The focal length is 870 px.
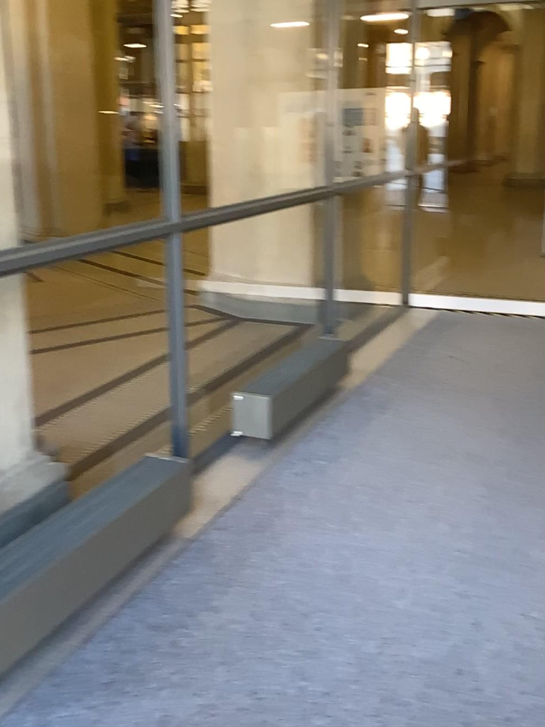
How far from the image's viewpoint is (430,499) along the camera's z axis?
362cm

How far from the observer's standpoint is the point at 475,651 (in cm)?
262

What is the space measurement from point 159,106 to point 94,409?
189 centimetres

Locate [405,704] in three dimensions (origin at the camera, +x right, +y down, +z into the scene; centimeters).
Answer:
(36, 91, 240)

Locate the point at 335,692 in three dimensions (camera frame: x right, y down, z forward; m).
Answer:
(0.17, 0.89, 2.45)

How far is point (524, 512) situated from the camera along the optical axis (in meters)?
3.50

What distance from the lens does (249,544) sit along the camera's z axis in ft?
10.7

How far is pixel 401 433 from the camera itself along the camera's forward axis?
436cm

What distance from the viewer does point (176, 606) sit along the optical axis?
287 cm

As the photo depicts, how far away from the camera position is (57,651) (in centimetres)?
264

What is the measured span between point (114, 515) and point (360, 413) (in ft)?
6.50

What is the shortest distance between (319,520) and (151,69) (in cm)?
191

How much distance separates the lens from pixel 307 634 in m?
2.71

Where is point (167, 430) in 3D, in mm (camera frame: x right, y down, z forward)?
(-431, 272, 3608)

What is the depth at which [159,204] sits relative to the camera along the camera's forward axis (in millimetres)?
3471
